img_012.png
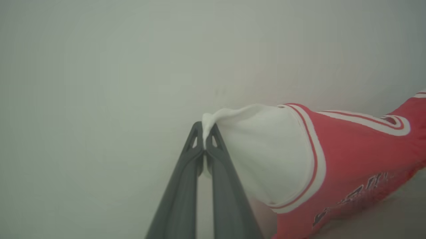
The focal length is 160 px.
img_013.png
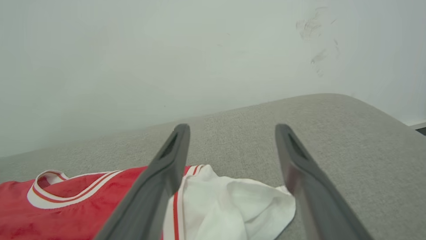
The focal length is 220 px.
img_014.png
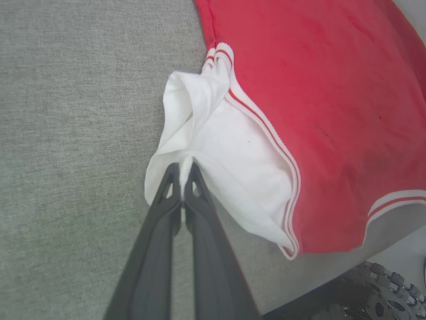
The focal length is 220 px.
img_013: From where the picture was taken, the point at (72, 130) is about 23.9 inches away.
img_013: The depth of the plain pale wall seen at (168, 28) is 20.1 inches.
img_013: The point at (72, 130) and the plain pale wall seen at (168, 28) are 15.0 inches apart.
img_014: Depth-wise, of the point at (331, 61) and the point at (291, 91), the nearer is the point at (291, 91).
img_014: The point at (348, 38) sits 10.0 inches from the camera.
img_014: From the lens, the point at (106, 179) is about 4.9 inches away.
